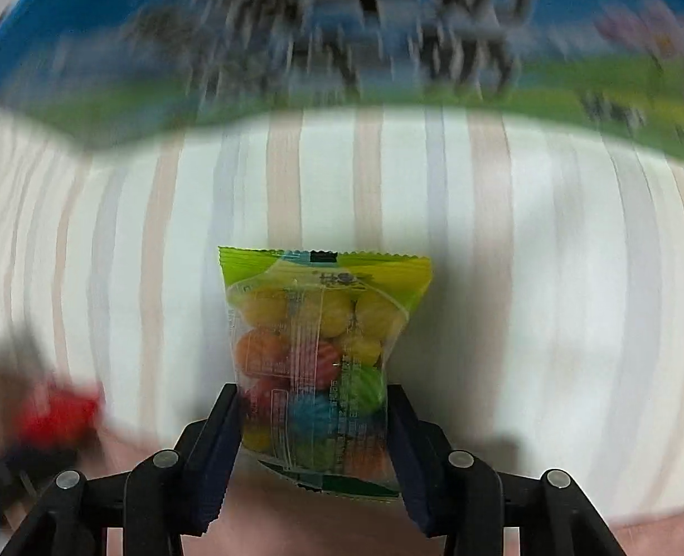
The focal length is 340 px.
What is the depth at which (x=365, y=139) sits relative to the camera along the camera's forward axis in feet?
0.391

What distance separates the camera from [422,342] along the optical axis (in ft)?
0.361

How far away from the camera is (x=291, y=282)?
0.330 feet

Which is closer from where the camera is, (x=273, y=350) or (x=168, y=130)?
(x=273, y=350)

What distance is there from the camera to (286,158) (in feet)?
0.409

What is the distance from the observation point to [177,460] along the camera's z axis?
65mm

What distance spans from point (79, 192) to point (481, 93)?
0.214 metres

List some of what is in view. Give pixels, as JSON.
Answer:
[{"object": "large blue-and-green printed box", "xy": [343, 26]}, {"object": "red packet", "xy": [57, 417]}]

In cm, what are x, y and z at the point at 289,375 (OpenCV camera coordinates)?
(-1.6, 2.9, 9.9)

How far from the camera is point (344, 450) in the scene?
0.097 metres

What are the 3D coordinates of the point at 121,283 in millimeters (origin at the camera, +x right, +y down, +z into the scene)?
(-105, 1, 140)

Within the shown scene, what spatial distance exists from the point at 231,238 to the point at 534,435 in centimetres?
13.4

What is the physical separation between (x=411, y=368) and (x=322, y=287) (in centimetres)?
4.1

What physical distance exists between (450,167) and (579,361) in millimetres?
82

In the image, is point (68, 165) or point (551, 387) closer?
point (551, 387)

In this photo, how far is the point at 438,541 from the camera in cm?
10.2

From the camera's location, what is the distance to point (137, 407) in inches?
5.28

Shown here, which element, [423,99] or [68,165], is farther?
[68,165]
